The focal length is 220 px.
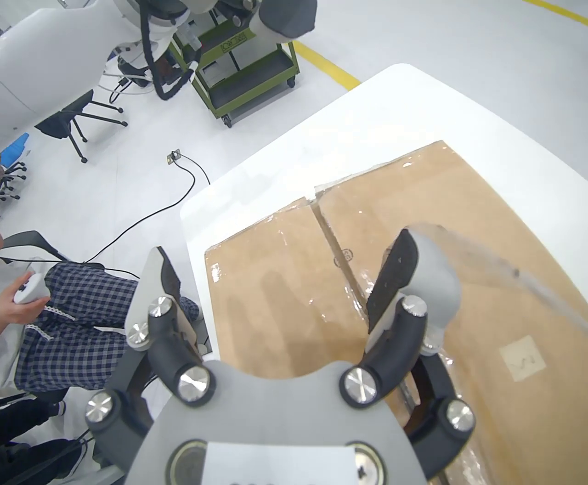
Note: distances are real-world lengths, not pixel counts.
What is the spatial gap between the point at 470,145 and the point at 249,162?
0.402 meters

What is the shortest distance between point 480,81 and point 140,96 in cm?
303.9

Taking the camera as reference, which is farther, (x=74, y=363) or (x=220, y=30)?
(x=220, y=30)

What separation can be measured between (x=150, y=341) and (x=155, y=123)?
8.107 feet

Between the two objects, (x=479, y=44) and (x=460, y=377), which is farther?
(x=479, y=44)

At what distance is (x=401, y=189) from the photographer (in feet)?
0.571

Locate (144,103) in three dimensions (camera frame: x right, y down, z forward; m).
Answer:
(-1.474, -1.408, 2.262)

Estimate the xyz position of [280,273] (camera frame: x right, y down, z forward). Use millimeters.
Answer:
(-3, 32, 187)

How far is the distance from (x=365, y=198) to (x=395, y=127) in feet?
0.955

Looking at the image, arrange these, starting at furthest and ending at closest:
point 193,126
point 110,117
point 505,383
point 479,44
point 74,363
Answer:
1. point 110,117
2. point 193,126
3. point 479,44
4. point 74,363
5. point 505,383

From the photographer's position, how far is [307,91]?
1457 mm

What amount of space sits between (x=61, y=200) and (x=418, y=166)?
9.587 ft

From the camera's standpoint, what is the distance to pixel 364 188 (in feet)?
0.605

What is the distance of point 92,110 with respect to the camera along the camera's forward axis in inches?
97.09

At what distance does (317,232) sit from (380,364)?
0.436ft

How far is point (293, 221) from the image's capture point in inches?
7.83

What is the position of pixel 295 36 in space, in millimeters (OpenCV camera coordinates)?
(10, -157, 164)

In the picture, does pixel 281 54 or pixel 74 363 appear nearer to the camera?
pixel 74 363

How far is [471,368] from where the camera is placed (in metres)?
0.118

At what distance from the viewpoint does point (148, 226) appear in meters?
1.461

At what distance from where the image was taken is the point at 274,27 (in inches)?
6.07

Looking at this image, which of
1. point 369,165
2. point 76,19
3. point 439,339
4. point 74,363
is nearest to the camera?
point 439,339

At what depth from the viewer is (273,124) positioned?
143.2 cm
